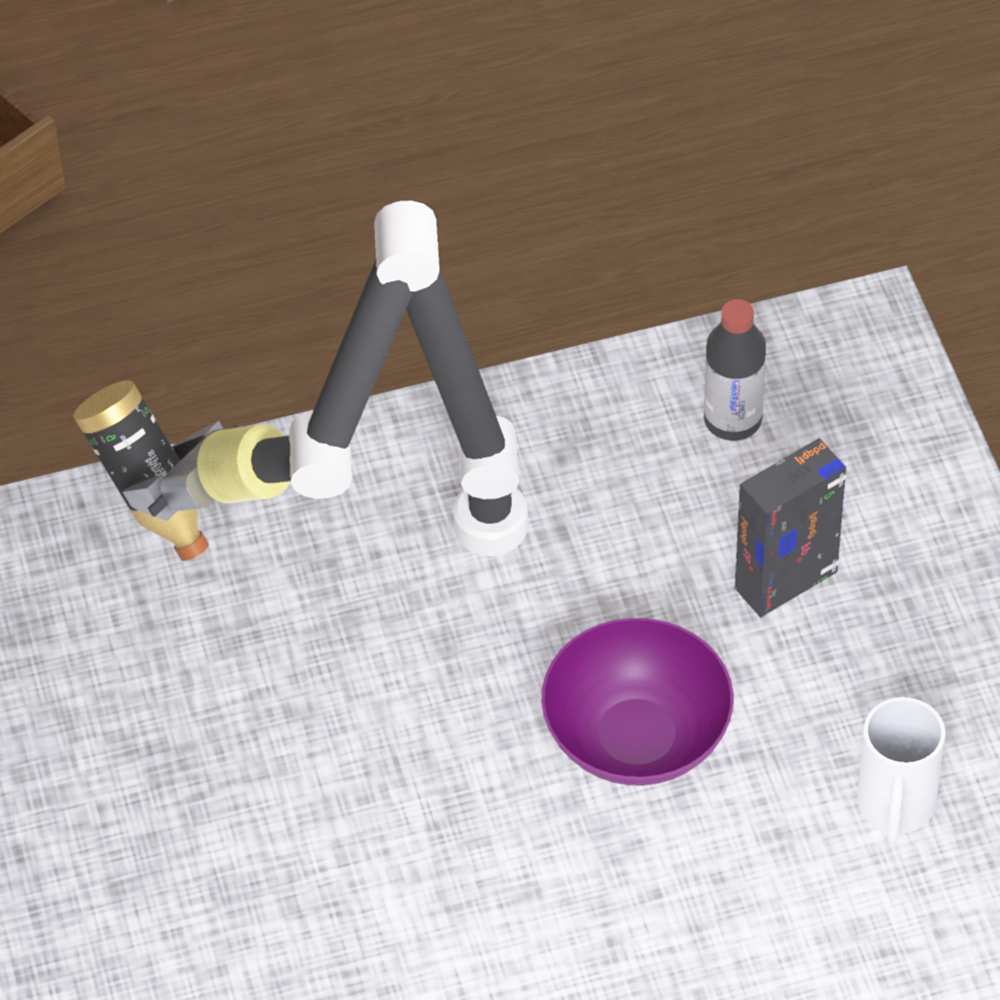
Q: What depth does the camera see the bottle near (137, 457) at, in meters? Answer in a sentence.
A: The depth of the bottle near (137, 457) is 3.68 metres.
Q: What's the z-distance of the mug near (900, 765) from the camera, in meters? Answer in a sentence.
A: The depth of the mug near (900, 765) is 3.53 metres.
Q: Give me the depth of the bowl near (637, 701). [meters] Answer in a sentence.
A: The bowl near (637, 701) has a depth from the camera of 3.70 metres.
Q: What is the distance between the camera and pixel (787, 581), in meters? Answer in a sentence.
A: Pixel (787, 581) sits 3.74 metres from the camera.
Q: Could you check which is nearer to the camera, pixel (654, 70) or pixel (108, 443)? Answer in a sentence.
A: The nearer to the camera, of pixel (654, 70) and pixel (108, 443), is pixel (108, 443).
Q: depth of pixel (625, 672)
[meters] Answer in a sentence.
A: From the look of it, pixel (625, 672) is 3.71 metres from the camera.
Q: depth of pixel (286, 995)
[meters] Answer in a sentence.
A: The range from the camera to pixel (286, 995) is 3.54 metres.
